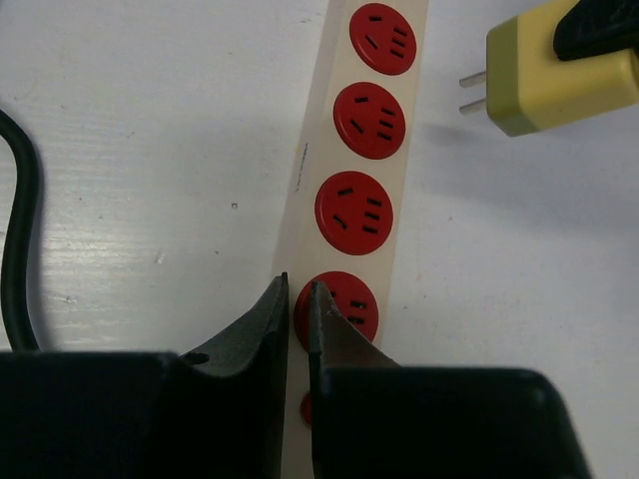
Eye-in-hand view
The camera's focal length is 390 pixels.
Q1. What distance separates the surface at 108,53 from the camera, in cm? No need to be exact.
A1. around 17 centimeters

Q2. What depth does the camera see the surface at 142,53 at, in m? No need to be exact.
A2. around 0.17 meters

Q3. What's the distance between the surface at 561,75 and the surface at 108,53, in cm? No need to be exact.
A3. around 18 centimeters

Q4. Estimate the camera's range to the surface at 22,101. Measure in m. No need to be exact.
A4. around 0.15 meters

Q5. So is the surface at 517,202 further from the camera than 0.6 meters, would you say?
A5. nope

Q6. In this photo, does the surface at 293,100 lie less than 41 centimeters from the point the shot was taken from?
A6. yep

